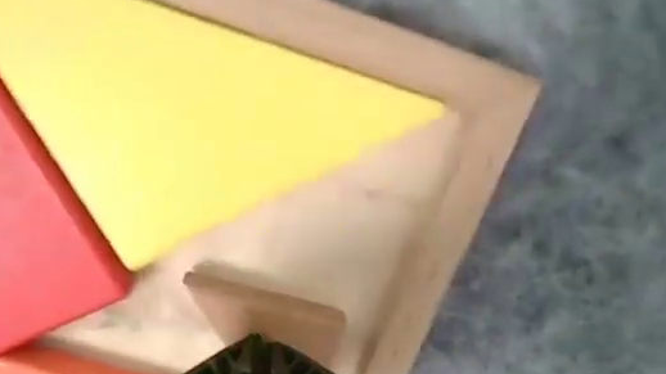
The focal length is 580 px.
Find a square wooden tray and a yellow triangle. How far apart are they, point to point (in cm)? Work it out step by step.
Square wooden tray: pixel (369, 240), depth ≈ 12.1 cm
Yellow triangle: pixel (178, 121), depth ≈ 10.8 cm
Offset in the image plane ≈ 4.3 cm
Depth offset = 12.1 - 10.8 = 1.3 cm
Total distance = √(offset in the image plane² + depth offset²) = √(4.3² + 1.3²) = 4.5 cm
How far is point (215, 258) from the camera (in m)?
0.124
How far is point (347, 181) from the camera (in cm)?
11.7
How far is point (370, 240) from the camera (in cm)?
12.1
